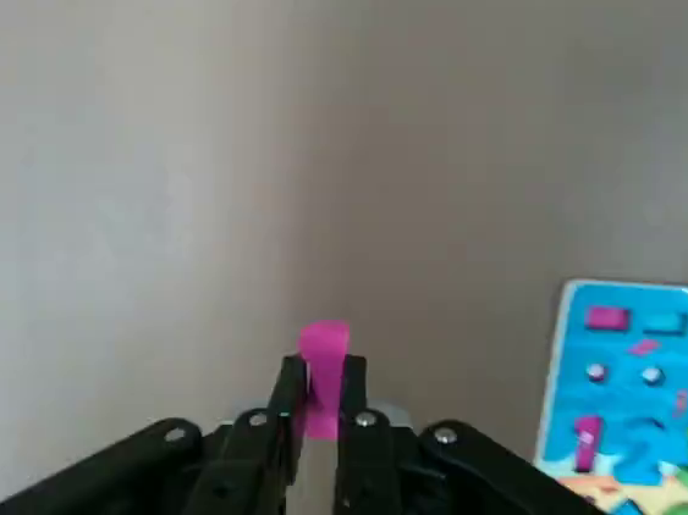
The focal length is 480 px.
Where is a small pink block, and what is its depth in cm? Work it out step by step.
Pixel: (603, 319)
Opposite edges: (587, 318), (628, 318)
Apparent size = 628 - 587 = 41 px
True size: about 2.3 cm
Depth = focal length * true size / apparent size = 480 * 2.3 / 41 = 26.9 cm
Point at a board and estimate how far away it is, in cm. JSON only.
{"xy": [640, 417], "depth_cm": 27.1}
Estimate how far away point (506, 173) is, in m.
0.25
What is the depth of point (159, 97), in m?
0.24
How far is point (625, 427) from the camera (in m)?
0.27
